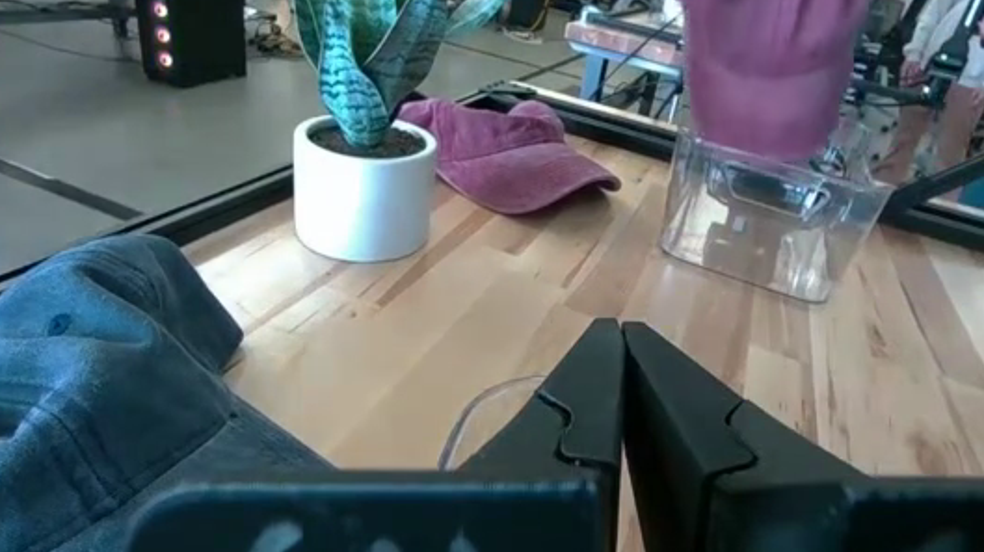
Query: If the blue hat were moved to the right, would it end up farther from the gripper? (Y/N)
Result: N
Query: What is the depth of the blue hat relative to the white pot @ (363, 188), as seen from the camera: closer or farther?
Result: closer
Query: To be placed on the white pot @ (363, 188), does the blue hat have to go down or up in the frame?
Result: up
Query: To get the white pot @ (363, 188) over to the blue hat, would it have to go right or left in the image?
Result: left
